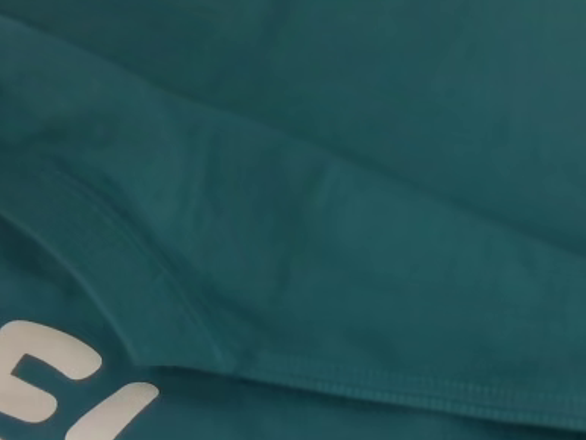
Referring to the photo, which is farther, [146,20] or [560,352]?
[146,20]

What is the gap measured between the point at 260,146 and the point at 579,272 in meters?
0.122

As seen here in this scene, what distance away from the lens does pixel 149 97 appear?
35.2 cm

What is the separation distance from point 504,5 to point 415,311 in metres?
0.162

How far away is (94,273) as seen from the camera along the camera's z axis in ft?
1.039

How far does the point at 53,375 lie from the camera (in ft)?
0.985

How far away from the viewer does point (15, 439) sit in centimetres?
28.6

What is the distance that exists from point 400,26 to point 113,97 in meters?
0.124

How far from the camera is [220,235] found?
0.324 m

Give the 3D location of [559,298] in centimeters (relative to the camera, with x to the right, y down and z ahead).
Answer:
(8.9, 2.6, 30.4)

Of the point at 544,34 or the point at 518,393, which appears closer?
the point at 518,393

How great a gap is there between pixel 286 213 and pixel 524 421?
0.356ft

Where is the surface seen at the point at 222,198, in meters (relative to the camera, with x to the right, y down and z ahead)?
(-0.025, -0.008, 0.331)

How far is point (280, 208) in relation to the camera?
329 mm

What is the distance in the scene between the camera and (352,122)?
362 millimetres

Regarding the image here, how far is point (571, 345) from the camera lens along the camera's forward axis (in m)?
0.294

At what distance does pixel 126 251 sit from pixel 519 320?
136 mm

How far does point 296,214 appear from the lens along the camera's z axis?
0.328 m

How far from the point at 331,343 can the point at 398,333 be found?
23 millimetres

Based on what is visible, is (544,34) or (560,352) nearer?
(560,352)

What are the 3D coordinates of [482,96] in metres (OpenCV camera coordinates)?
(0.077, -0.050, 0.372)
